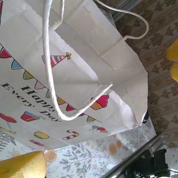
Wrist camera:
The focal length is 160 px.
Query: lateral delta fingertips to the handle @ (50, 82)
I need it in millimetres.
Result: For the handle @ (50, 82): 32 millimetres left.
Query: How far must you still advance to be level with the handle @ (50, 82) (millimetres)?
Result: Roughly 6 millimetres ahead of the tips.
